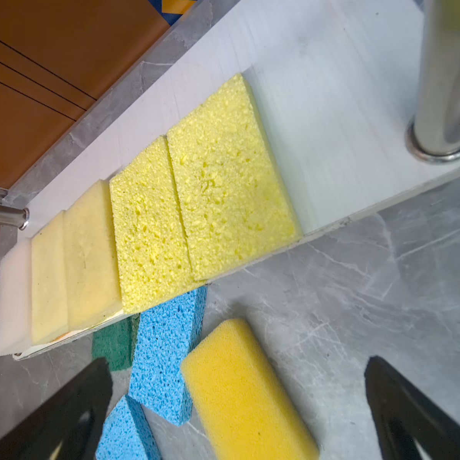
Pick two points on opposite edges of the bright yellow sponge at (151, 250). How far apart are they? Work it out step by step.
Real span ≈ 12.1 cm
Opposite edges: (129, 164), (164, 301)
Apparent span = √((164 − 129)² + (301 − 164)²) = 141 px
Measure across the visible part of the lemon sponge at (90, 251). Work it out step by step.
Real span ≈ 11.8 cm
Opposite edges: (87, 190), (95, 324)
Apparent span = √((95 − 87)² + (324 − 190)²) = 134 px
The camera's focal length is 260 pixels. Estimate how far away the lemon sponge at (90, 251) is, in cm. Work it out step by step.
Distance = focal length × real span / apparent span = 260 × 11.8 / 134 = 22.9 cm
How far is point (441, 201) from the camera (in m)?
0.177
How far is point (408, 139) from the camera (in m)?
0.135
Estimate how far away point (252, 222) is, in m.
0.160
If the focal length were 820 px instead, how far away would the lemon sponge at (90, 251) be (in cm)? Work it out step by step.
Distance = focal length × real span / apparent span = 820 × 11.8 / 134 = 72.2 cm
